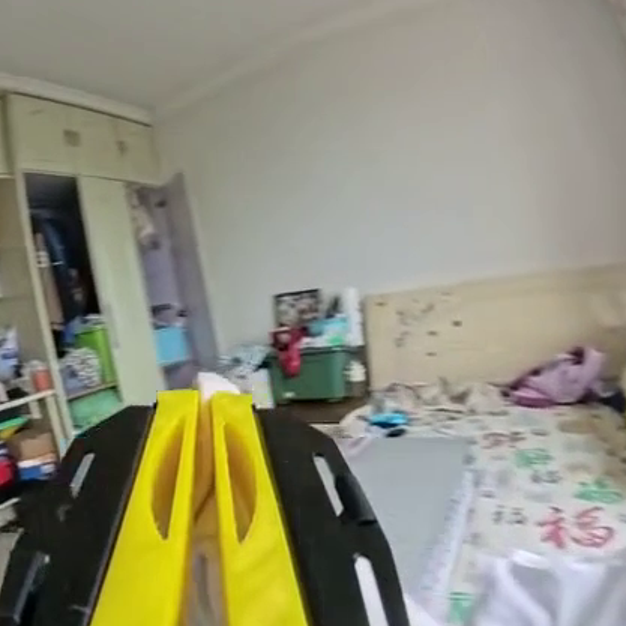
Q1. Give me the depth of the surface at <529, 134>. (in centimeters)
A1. Around 303.5 centimeters.

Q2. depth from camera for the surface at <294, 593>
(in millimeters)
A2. Around 60 millimeters.

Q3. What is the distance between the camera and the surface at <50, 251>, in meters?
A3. Around 3.143 meters.

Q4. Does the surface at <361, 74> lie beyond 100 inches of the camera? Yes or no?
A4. Yes.

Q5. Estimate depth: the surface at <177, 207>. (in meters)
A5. Around 4.378 meters.

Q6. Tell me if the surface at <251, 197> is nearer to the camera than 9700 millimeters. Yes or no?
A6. Yes.

